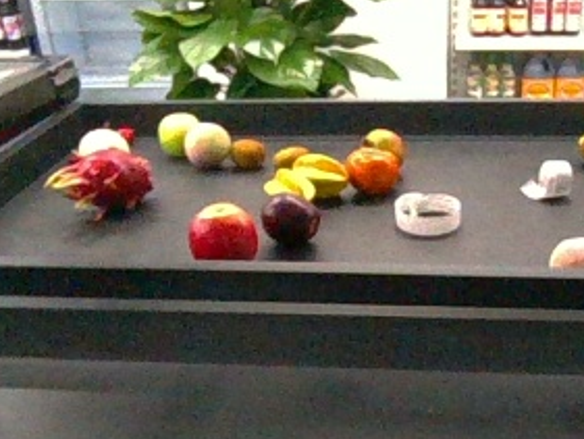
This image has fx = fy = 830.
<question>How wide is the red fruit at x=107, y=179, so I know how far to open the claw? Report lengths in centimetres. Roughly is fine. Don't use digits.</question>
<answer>Ten centimetres</answer>
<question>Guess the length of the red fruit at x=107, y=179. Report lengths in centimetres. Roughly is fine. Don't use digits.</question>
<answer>Fourteen centimetres</answer>
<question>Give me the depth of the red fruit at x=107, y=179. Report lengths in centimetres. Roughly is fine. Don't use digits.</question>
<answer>One hundred twenty-six centimetres</answer>
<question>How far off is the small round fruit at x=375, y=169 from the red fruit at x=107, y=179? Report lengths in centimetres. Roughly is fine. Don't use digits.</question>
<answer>Forty-one centimetres</answer>
